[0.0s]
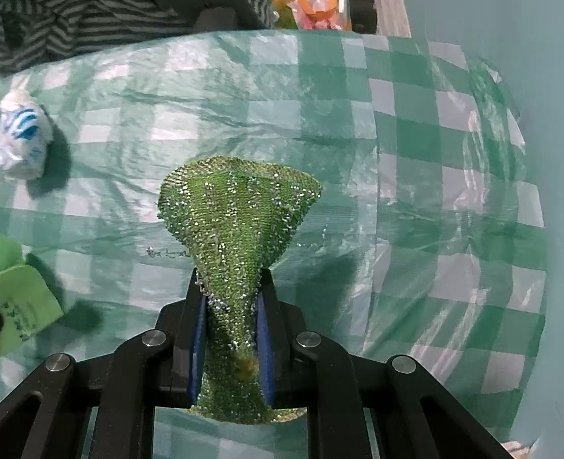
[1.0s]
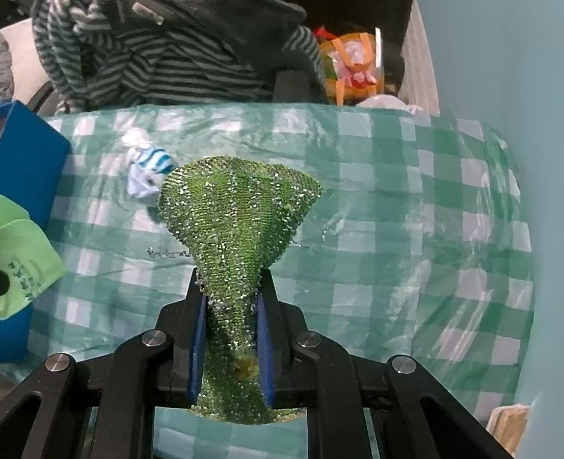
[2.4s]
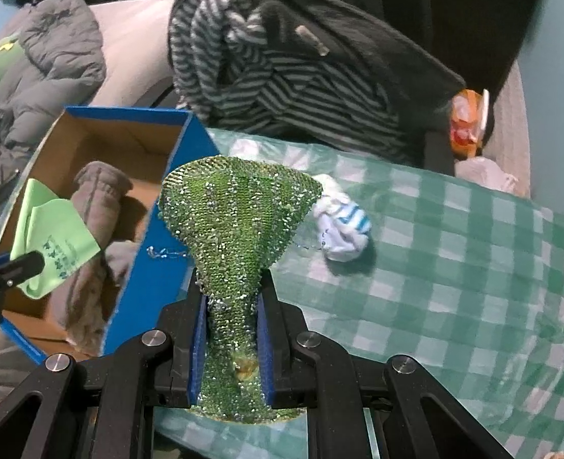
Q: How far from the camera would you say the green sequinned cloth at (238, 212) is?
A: 0.110 metres
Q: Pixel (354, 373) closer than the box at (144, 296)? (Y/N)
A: Y
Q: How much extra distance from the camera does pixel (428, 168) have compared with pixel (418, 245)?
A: 0.092 metres
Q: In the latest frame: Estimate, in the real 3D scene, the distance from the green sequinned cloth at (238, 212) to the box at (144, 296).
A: 0.210 metres
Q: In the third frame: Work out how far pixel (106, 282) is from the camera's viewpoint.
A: 0.347 metres
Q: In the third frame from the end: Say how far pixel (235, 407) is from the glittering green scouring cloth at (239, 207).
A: 0.075 metres
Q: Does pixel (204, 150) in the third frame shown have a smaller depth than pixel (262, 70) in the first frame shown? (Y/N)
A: N
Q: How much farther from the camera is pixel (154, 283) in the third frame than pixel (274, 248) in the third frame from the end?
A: 0.174 metres
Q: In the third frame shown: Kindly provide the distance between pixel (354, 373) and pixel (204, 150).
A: 0.302 metres
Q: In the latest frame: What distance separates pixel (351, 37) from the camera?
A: 0.386 metres
